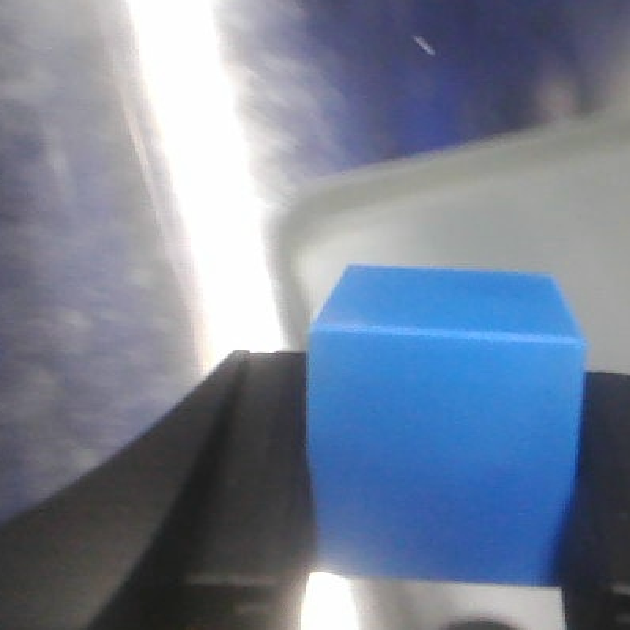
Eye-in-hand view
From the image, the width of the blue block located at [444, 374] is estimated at 3.2 centimetres.
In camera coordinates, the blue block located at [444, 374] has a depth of 8.9 centimetres.
